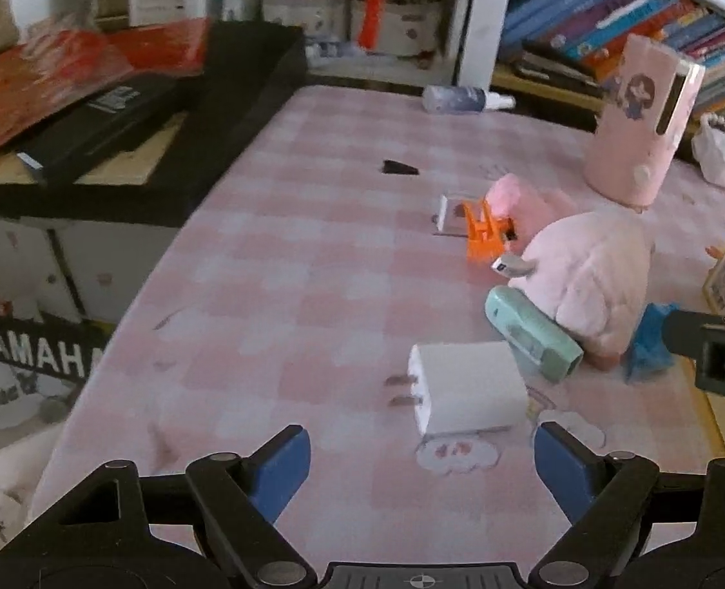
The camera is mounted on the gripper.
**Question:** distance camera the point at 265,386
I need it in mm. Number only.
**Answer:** 243

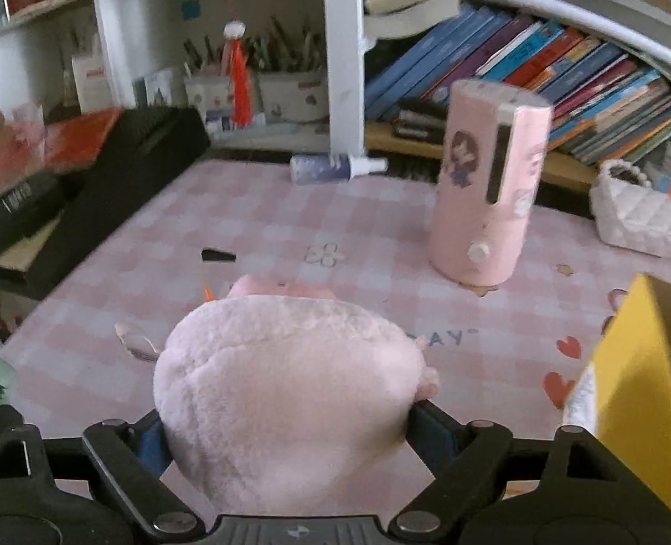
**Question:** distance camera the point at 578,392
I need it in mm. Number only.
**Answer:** 227

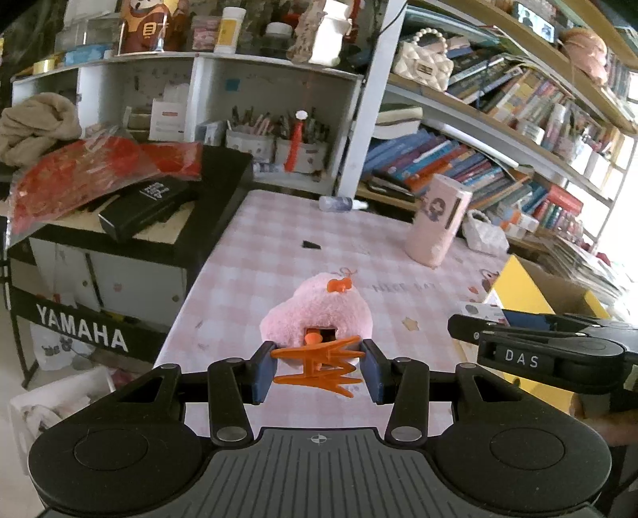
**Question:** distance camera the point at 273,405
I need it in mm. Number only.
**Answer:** 258

